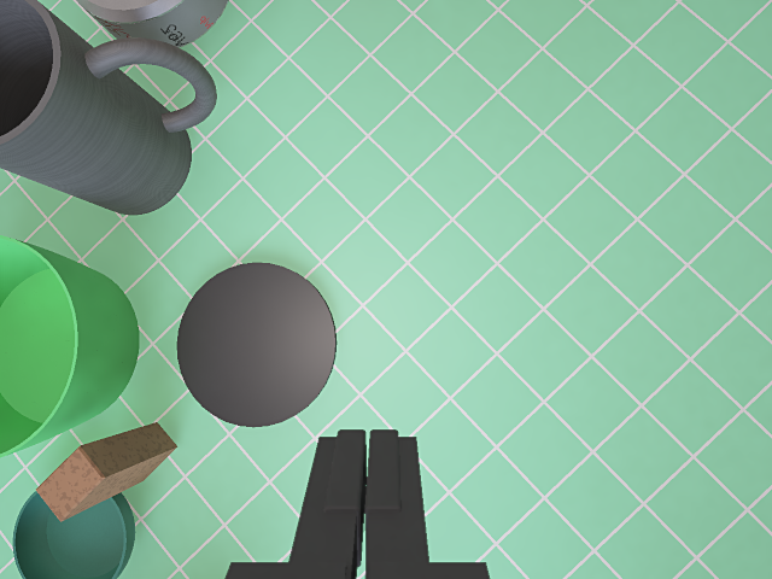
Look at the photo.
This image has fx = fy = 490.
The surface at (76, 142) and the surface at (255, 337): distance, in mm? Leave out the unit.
118
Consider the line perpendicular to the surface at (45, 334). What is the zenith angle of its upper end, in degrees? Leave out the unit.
0
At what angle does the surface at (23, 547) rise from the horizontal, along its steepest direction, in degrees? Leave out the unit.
83
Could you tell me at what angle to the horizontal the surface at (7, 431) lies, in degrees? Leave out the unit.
81
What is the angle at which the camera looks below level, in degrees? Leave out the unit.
82
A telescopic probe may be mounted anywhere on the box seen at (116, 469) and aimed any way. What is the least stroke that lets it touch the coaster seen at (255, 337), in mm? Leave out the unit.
25
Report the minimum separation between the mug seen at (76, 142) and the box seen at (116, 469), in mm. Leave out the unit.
115
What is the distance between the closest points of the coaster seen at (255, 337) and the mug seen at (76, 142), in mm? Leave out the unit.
52
